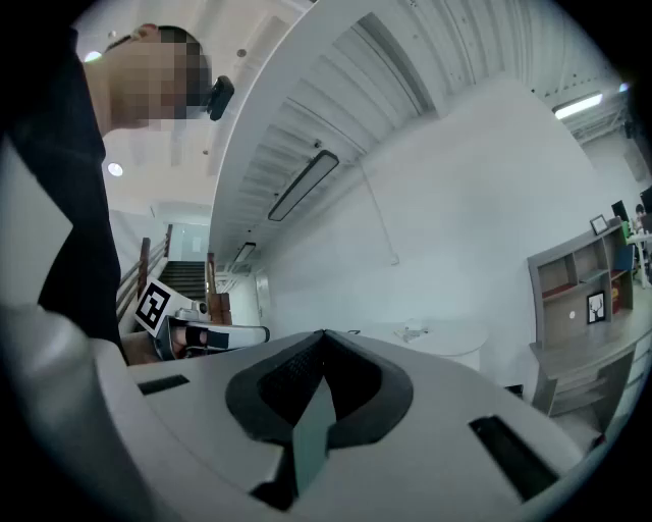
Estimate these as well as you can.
### closest to cam between the desk @ (x=439, y=333) and point (x=398, y=181)? Tell me briefly.
The desk @ (x=439, y=333), it seems.

### closest to cam between point (x=278, y=159) and point (x=332, y=200)? Tell me briefly.
Point (x=278, y=159), it seems.

### closest to cam between point (x=324, y=203) and point (x=264, y=163)? Tell me briefly.
Point (x=264, y=163), it seems.

